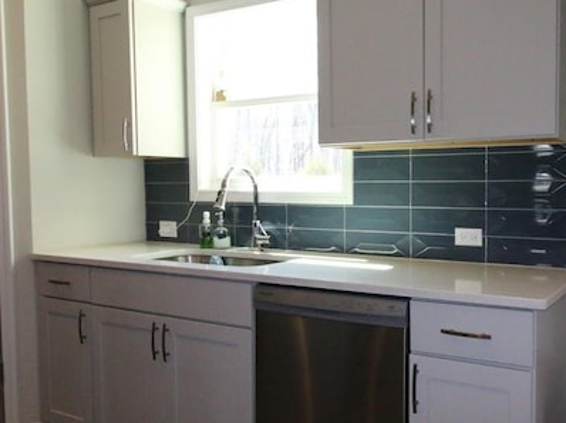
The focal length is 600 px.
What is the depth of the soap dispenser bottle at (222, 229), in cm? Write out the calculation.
Edges: (222, 209), (222, 248)
Real span ≈ 20.8 cm
Span in pixels = 248 - 209 = 39 px
Distance = focal length × real span / span in pixels = 600 × 20.8 / 39 = 320.0 cm
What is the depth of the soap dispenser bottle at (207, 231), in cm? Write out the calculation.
Edges: (205, 210), (206, 248)
Real span ≈ 19.8 cm
Span in pixels = √((206 - 205)² + (248 - 210)²) = 38 px
Distance = focal length × real span / span in pixels = 600 × 19.8 / 38 = 312.6 cm
